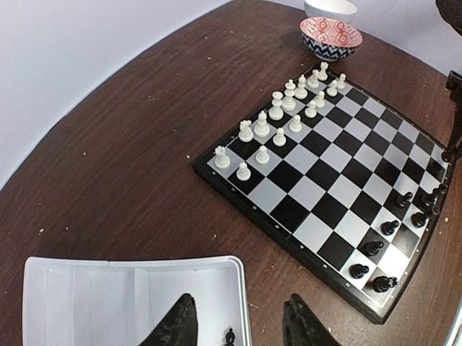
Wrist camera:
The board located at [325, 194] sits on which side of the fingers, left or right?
right
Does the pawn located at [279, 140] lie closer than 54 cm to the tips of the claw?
Yes
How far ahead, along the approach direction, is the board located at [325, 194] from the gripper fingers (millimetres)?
168
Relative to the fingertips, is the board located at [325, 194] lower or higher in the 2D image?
Higher
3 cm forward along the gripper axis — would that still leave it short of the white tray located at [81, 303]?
Yes
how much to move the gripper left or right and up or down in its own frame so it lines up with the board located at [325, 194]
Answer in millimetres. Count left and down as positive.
-95, 35
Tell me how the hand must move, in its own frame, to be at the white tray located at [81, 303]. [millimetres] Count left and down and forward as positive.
181, 131, 73
